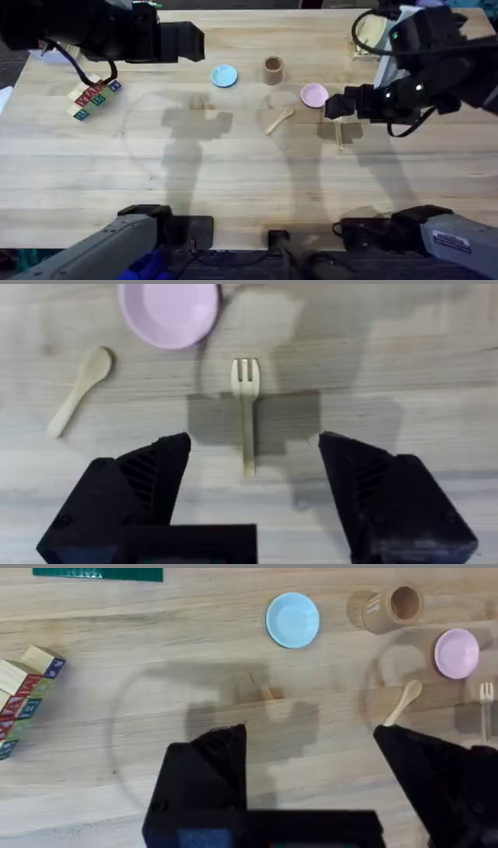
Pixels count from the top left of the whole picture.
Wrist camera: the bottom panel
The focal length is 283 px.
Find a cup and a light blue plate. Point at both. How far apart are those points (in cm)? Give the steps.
Cup: at (392, 607), depth ≈ 41.6 cm
Light blue plate: at (293, 621), depth ≈ 41.6 cm
Offset across the image ≈ 14.8 cm
Depth offset = 41.6 - 41.6 = 0.0 cm
Distance = √(offset across the image² + depth offset²) = √(14.8² + 0.0²) = 14.8 cm
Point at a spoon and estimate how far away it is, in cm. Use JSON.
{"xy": [401, 701], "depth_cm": 44.7}
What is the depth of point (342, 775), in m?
0.442
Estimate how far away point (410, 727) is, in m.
0.454
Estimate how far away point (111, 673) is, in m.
0.387
